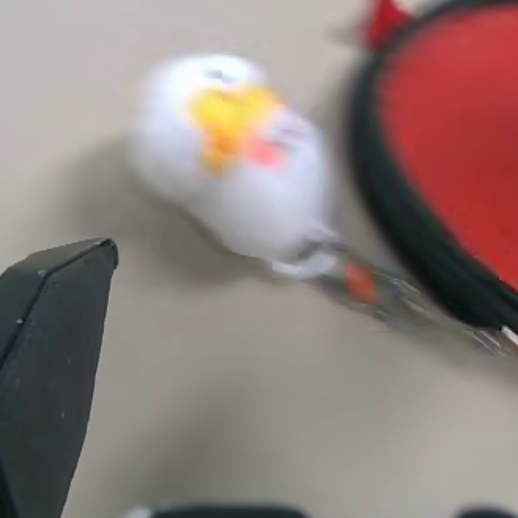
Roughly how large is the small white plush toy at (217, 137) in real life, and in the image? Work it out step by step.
Real size ≈ 6.7 cm
Edges: (148, 84), (325, 221)
Apparent size = √((325 − 148)² + (221 − 84)²) = 224 px
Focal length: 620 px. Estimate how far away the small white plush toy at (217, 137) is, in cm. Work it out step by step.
Depth = focal length × real size ÷ apparent size = 620 × 6.7 ÷ 224 = 18.5 cm
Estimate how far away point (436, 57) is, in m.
0.24
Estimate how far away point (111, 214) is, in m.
0.20
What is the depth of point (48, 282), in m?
0.08
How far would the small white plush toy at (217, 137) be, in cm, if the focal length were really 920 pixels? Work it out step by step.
Depth = focal length × real size ÷ apparent size = 920 × 6.7 ÷ 224 = 27.5 cm
